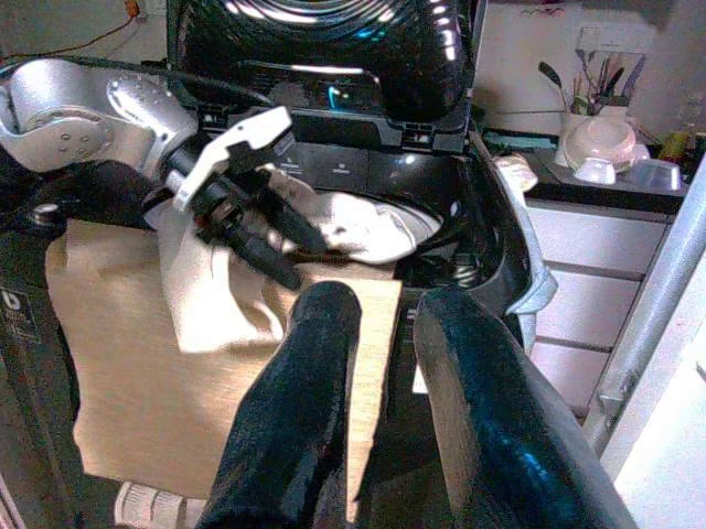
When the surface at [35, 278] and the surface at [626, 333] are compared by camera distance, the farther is the surface at [35, 278].
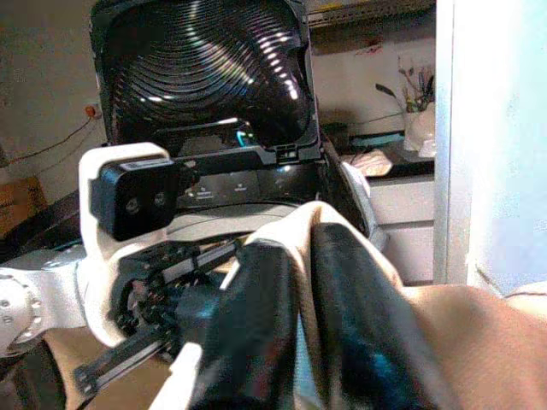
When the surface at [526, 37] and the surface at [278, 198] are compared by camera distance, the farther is the surface at [278, 198].
